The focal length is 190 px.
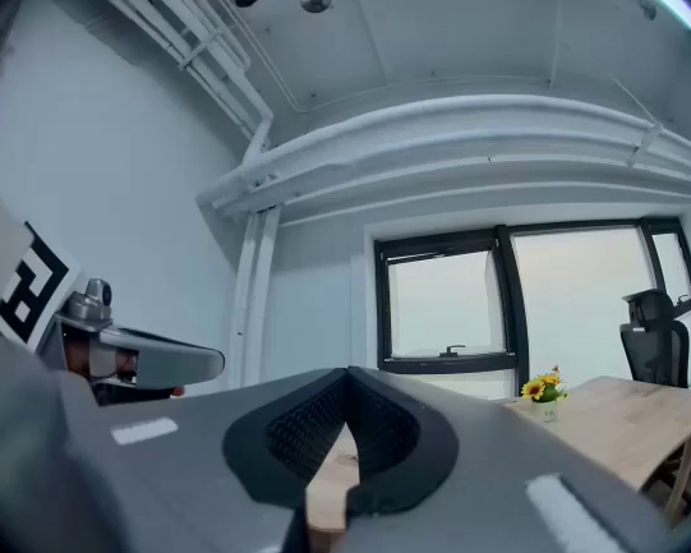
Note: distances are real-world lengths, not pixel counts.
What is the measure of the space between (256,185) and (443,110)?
4.001 ft

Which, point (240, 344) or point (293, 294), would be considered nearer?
point (240, 344)

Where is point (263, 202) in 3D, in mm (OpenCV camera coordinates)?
(-557, -501, 1203)

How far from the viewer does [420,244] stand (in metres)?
1.325

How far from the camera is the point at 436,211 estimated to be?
1.058 metres

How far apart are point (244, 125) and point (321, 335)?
1.828 m

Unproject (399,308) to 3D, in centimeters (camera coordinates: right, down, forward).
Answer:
(38.6, 23.1, 134.8)

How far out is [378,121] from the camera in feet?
2.332

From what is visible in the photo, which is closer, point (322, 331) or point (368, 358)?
point (368, 358)

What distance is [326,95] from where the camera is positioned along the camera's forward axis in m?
1.385

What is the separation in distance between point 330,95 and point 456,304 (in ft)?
6.863

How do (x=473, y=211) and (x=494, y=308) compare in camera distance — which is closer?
(x=473, y=211)

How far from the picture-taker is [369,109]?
1.262 m

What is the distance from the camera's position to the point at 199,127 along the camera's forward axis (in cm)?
110.6

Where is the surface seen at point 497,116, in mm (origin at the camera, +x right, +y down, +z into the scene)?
(679, -713, 563)

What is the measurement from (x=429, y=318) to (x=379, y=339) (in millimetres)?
373

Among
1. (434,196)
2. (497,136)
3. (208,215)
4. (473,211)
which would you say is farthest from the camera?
(208,215)

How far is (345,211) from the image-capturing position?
4.286ft

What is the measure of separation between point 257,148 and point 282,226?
61.8 cm

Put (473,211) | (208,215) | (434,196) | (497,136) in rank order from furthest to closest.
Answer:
(208,215) > (434,196) > (473,211) > (497,136)

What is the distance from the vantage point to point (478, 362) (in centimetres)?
101.2

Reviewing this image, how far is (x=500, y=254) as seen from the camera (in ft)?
3.582

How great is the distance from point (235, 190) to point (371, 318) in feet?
3.981
